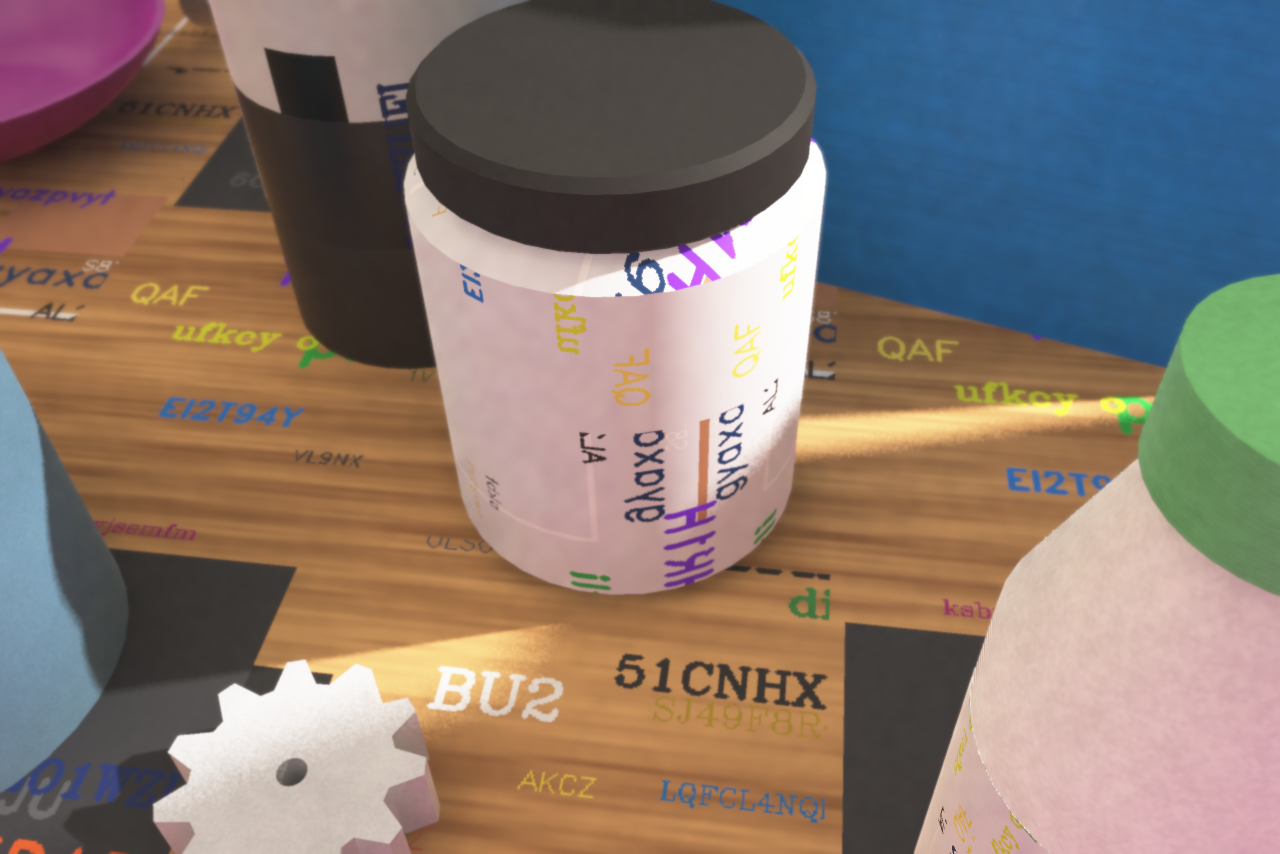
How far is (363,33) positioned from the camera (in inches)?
9.72

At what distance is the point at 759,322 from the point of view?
20.9 centimetres

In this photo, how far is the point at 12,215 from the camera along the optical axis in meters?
0.373

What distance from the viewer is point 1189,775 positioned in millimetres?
109

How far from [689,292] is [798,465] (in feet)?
0.332

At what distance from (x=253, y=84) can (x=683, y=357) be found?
13.3 cm

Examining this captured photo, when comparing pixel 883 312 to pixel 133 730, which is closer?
pixel 133 730

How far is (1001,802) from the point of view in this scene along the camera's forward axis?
0.431 ft

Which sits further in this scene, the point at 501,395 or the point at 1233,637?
the point at 501,395

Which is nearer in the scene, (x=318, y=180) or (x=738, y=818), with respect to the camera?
(x=738, y=818)

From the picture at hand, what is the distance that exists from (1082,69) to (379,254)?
0.575 ft

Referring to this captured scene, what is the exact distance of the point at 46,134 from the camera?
0.375 m

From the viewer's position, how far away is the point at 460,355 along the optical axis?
0.720 ft

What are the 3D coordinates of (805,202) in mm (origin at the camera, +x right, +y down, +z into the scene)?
(30, -41, 208)

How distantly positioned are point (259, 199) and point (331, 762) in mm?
227

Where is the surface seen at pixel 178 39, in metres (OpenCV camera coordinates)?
(-0.187, -0.157, 0.462)

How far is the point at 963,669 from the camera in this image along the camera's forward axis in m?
0.242
